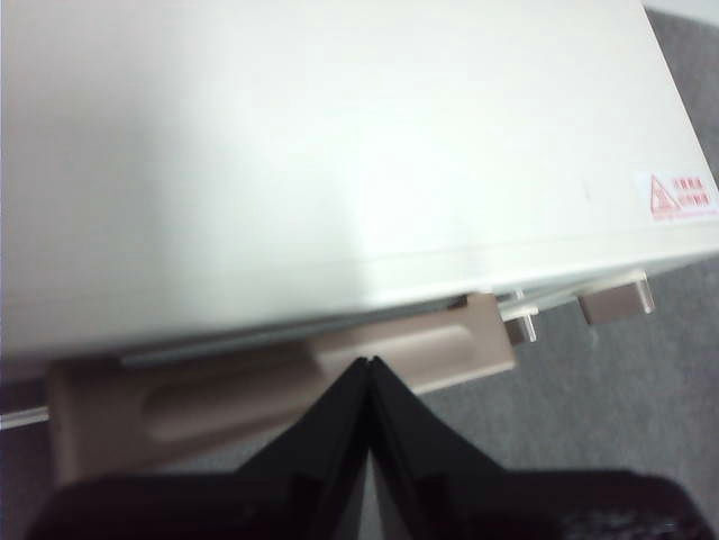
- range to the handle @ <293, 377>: 5.5 inches
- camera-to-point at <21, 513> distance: 10.1 inches
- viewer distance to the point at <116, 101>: 5.1 inches
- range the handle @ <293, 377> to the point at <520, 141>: 4.8 inches
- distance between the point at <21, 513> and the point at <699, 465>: 21.5 inches
